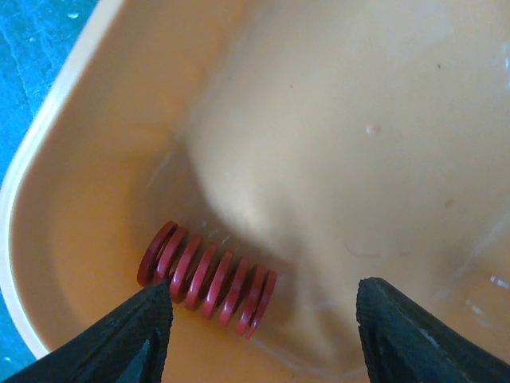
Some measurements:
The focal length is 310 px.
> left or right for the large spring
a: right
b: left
b: left
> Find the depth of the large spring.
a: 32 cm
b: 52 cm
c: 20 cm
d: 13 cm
d: 13 cm
